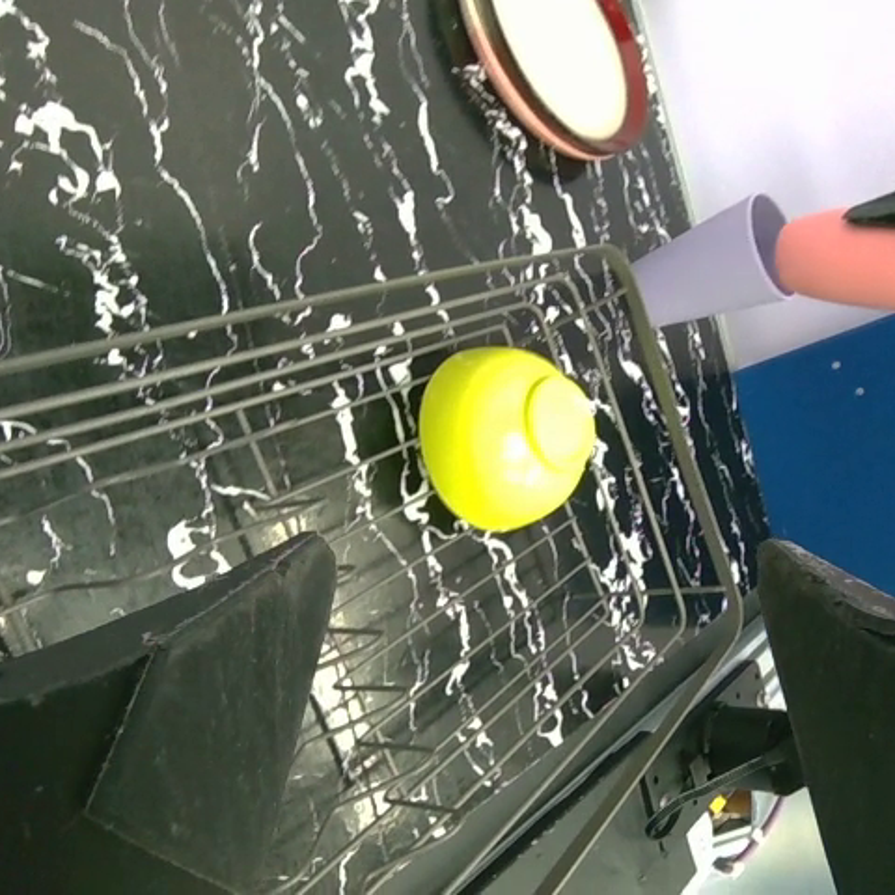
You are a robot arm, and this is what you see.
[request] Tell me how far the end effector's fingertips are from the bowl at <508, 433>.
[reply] About 9.5 inches
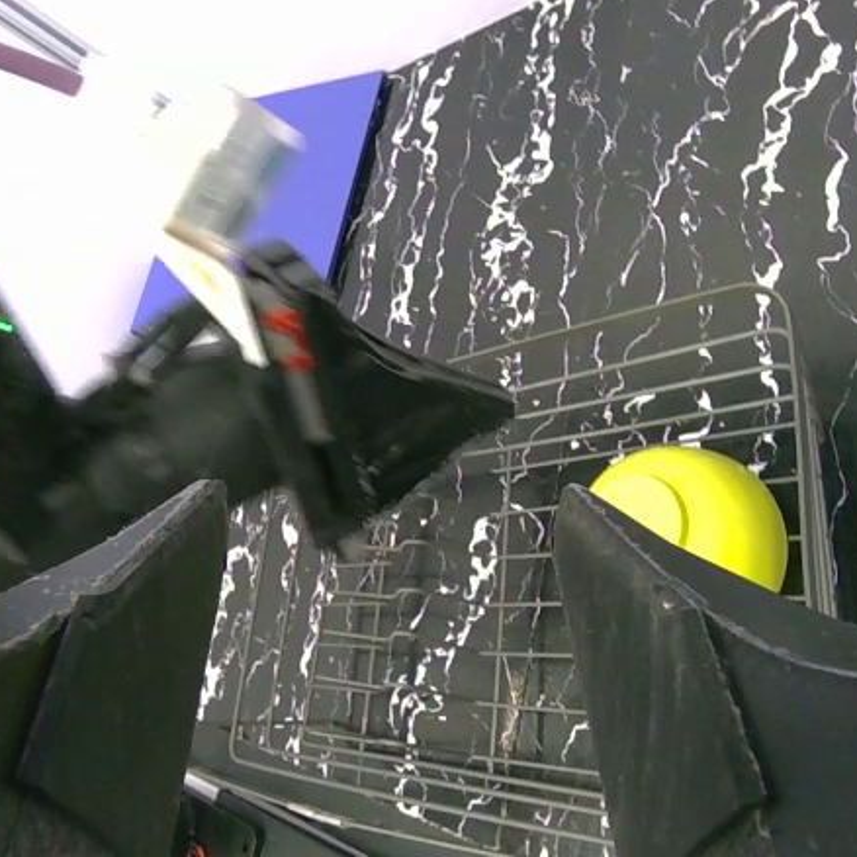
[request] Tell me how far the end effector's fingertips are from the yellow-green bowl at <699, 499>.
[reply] About 10.5 inches
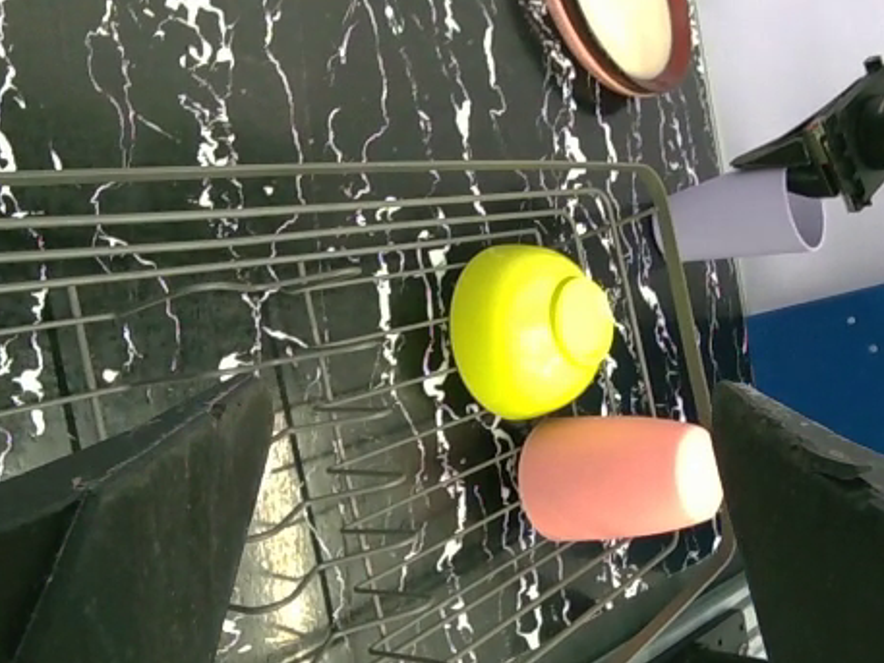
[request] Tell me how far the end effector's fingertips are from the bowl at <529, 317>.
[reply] About 11.0 inches
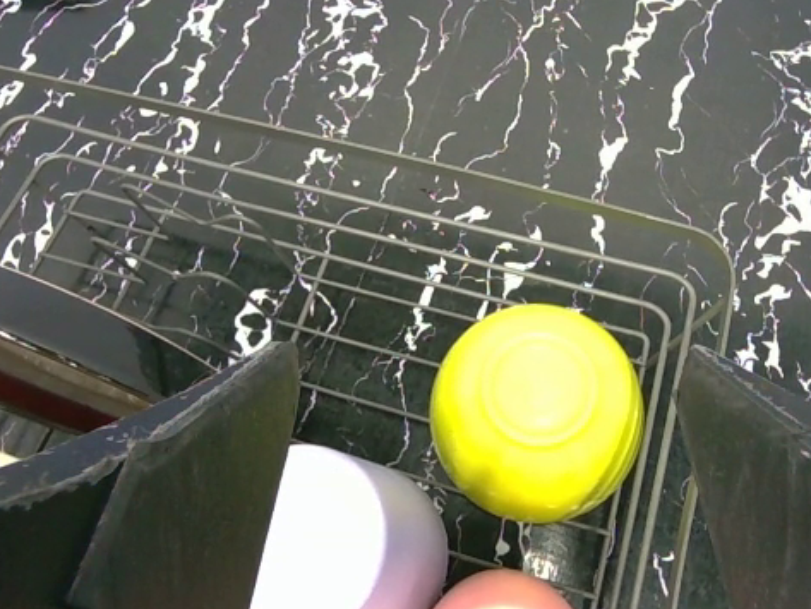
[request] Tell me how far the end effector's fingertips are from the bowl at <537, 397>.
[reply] About 6.1 inches
